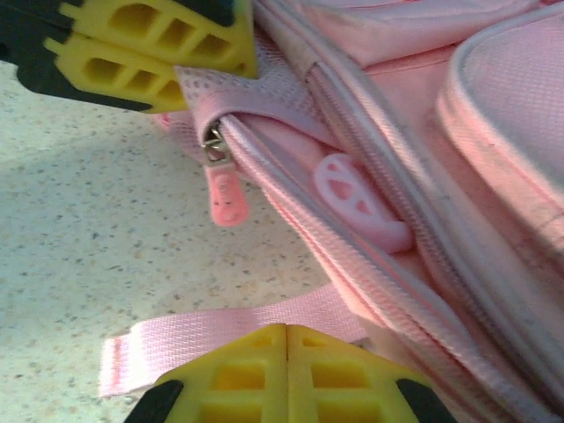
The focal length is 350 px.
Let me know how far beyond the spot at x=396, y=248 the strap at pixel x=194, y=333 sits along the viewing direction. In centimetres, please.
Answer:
5.7cm
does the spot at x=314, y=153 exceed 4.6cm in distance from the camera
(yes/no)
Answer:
yes
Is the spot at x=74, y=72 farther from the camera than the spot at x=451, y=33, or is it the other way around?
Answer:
the spot at x=451, y=33
